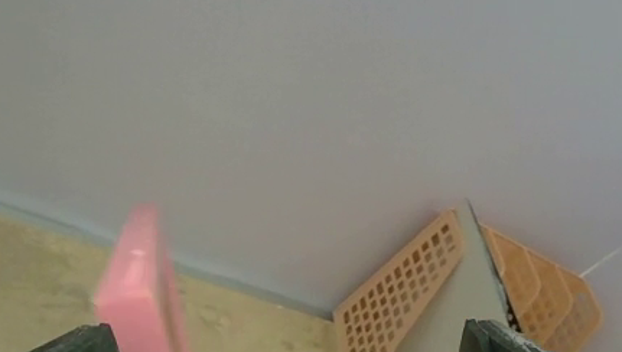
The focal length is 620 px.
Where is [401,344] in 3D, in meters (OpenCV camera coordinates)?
(0.128, 0.238, 0.858)

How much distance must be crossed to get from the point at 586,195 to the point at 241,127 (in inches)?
20.72

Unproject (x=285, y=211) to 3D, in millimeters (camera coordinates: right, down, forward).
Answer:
(-35, 50, 853)

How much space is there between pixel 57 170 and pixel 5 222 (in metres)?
0.09

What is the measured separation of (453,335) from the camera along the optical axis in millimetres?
779

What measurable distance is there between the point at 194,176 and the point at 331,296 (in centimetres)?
32.8

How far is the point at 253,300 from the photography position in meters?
0.91

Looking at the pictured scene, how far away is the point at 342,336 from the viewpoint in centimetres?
95.8

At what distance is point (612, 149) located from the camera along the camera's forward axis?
86.0 cm

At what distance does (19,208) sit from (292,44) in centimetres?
39.5

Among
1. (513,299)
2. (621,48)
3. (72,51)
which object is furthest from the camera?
(513,299)

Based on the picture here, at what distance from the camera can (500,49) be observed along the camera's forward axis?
0.73m

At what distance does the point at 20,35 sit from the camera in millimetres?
646

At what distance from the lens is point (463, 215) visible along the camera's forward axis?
33.28 inches

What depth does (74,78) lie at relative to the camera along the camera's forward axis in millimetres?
685

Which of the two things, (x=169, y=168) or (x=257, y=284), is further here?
(x=257, y=284)

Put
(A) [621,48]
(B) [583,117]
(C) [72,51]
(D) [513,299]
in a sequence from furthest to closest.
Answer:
(D) [513,299] → (B) [583,117] → (A) [621,48] → (C) [72,51]

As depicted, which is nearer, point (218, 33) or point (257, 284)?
point (218, 33)

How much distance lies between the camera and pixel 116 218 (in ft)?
2.62

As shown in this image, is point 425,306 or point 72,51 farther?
point 425,306

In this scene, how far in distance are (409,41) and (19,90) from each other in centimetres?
43.1

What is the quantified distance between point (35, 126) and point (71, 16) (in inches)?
5.77

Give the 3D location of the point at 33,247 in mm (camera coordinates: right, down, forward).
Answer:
(-334, 87, 747)
